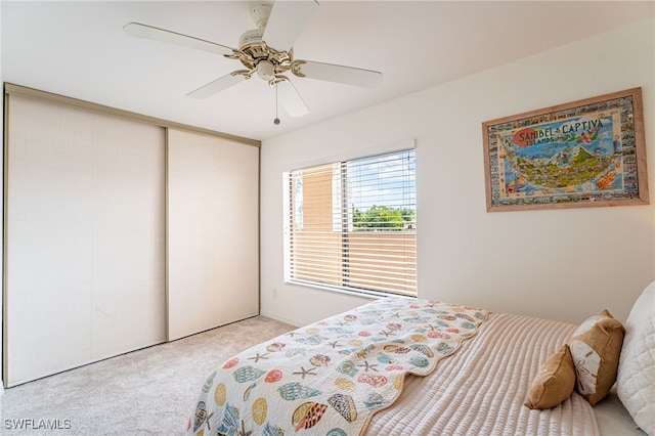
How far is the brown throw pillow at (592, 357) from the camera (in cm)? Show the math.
Edge pixels: (607, 310), (588, 402)
Physical size ≈ 32.4 cm
Size in pixels = √((607 − 588)² + (402 − 310)²) = 94 px
Focal length ≈ 310 px
Distance from the camera = focal length × physical size / size in pixels = 310 × 32.4 / 94 = 106.9 cm
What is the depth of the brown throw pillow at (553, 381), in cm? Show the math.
Edge pixels: (568, 345), (528, 408)
Physical size ≈ 23.8 cm
Size in pixels = √((568 − 528)² + (408 − 345)²) = 75 px
Distance from the camera = focal length × physical size / size in pixels = 310 × 23.8 / 75 = 98.4 cm
